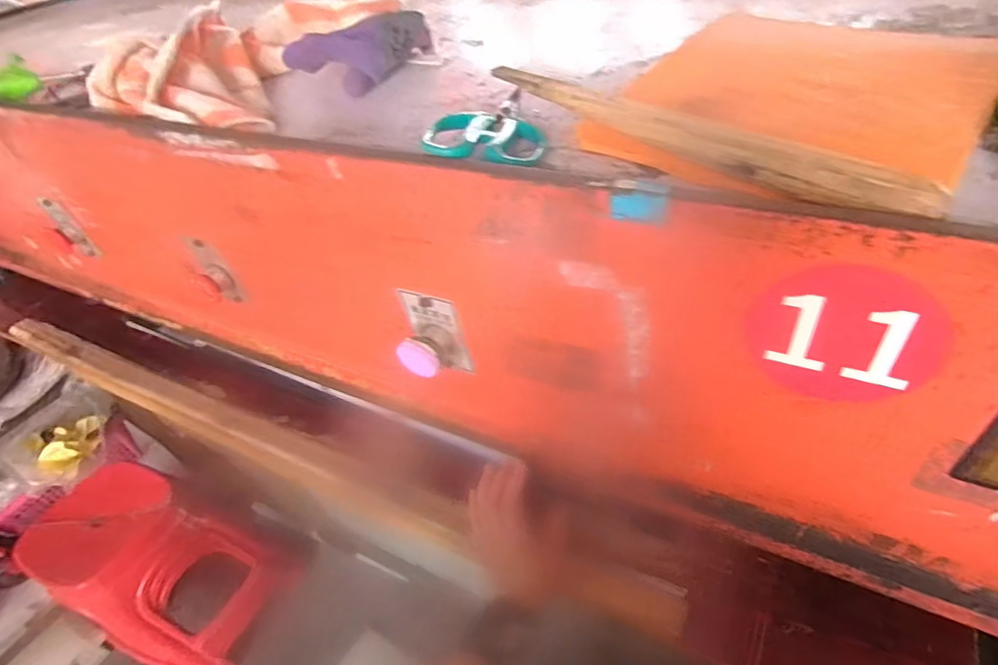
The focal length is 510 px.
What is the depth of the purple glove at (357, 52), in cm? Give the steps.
Opposite edges: (286, 66), (428, 25)
Real size ~ 14.3 cm
Apparent size = sqrt((428 - 286)**2 + (66 - 25)**2) = 148 px
Depth = focal length * real size / apparent size = 510 * 14.3 / 148 = 49.3 cm
